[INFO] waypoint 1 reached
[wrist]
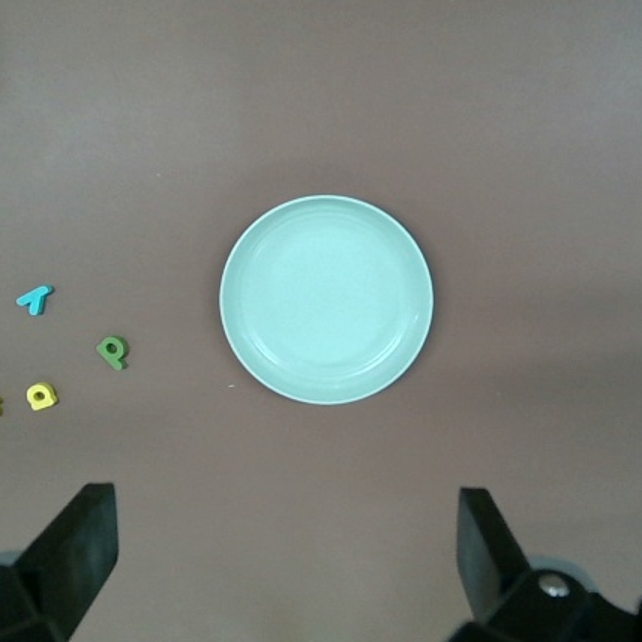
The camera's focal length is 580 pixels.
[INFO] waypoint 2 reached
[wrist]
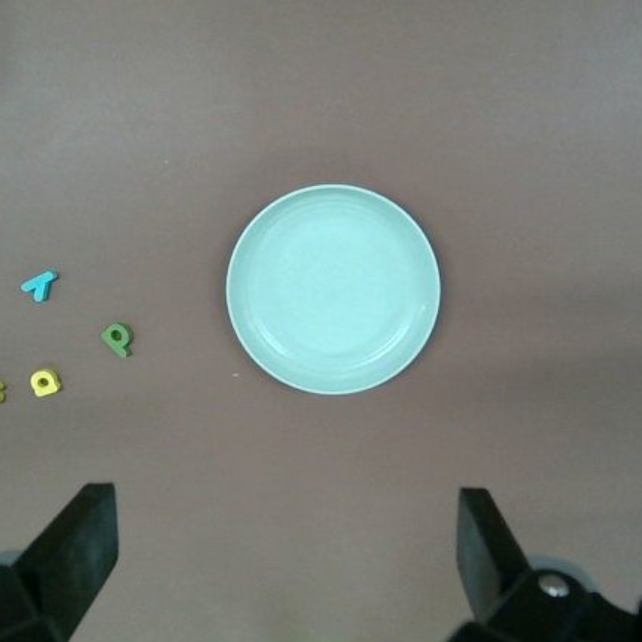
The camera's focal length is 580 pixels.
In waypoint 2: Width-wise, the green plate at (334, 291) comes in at 20 cm.
